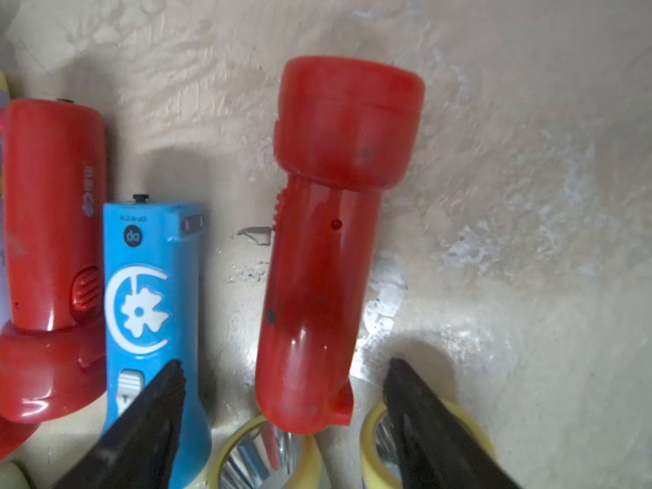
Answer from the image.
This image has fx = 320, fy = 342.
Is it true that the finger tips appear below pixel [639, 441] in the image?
No.
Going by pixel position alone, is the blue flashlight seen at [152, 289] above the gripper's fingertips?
Yes.
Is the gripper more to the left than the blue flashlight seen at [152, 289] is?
No.
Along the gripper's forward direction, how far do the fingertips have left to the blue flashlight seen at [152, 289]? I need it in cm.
3
